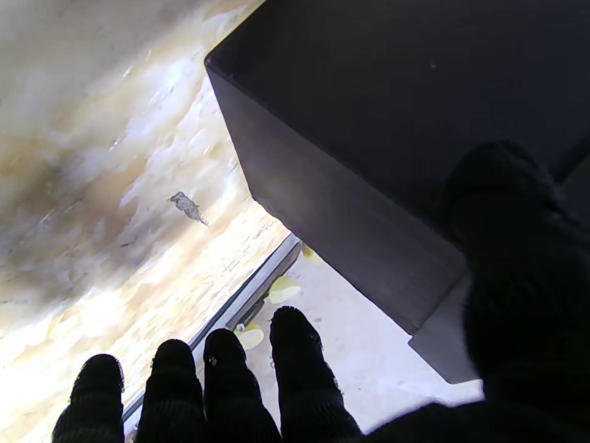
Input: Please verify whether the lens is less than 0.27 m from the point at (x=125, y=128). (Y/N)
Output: Y
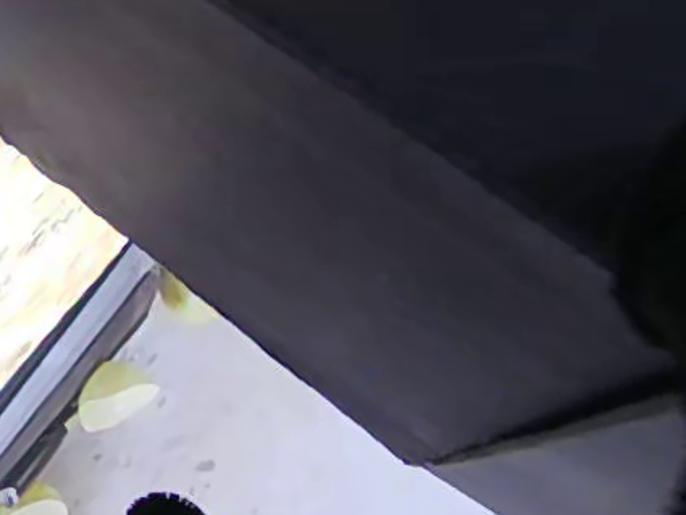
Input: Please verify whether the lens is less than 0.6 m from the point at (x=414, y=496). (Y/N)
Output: Y
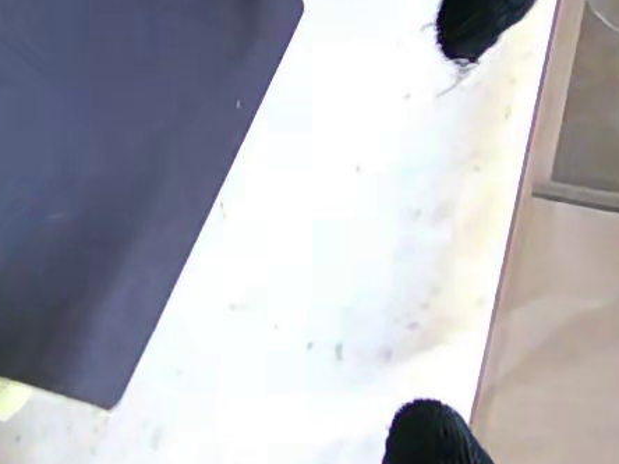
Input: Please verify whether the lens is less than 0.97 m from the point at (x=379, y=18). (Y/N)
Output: Y
